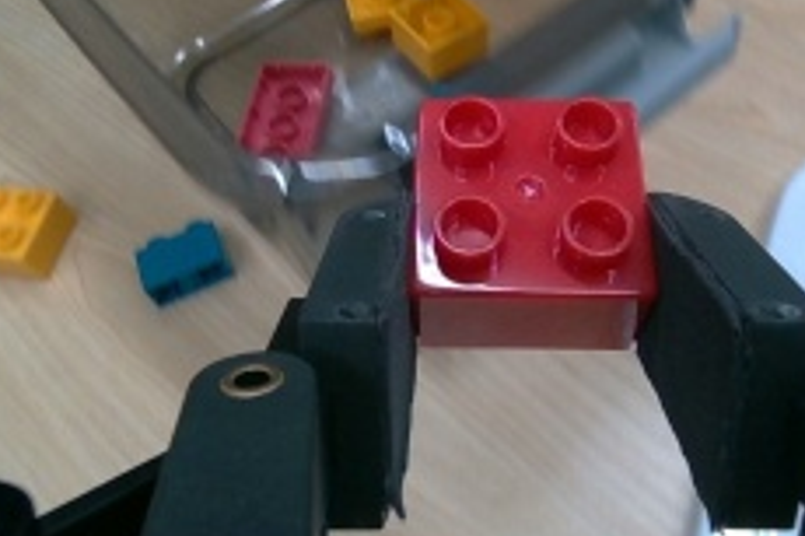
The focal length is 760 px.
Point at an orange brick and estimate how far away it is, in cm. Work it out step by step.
Location: (15, 225)
Edge pixels: (8, 275), (22, 185)
Size in pixels = sqrt((22 - 8)^2 + (275 - 185)^2) = 91 px
Actual size: about 3.6 cm
Depth = focal length * actual size / size in pixels = 760 * 3.6 / 91 = 30.1 cm
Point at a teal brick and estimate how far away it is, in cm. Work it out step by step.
Location: (183, 260)
Edge pixels: (142, 279), (223, 244)
Size in pixels = sqrt((223 - 142)^2 + (279 - 244)^2) = 88 px
Actual size: about 3.2 cm
Depth = focal length * actual size / size in pixels = 760 * 3.2 / 88 = 27.6 cm
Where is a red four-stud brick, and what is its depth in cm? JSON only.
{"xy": [533, 218], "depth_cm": 9.1}
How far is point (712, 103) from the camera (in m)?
0.32
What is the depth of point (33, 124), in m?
0.35
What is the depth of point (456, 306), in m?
0.09
